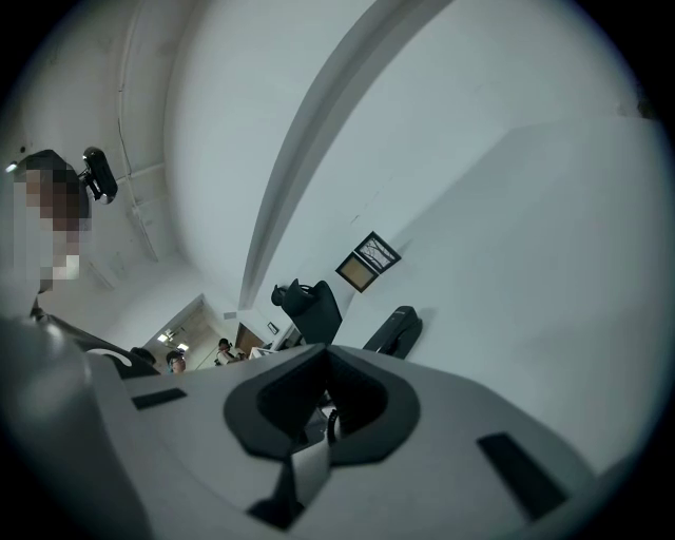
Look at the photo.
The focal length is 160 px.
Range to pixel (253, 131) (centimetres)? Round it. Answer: 60 cm
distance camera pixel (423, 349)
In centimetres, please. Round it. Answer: 22 cm
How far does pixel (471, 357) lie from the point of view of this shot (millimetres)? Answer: 148 mm
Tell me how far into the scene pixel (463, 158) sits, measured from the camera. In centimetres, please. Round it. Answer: 47 cm
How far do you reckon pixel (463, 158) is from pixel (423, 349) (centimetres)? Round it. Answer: 73 cm
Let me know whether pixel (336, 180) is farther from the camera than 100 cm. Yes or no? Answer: no
